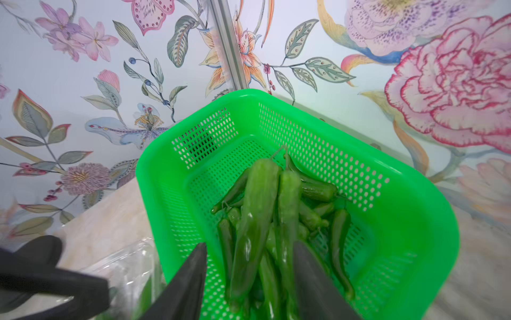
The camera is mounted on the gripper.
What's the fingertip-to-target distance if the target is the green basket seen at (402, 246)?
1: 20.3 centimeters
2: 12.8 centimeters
1
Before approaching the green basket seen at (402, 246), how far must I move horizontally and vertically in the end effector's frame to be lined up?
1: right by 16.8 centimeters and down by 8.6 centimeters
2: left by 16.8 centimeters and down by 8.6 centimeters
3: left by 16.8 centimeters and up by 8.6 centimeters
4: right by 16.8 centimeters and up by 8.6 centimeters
1
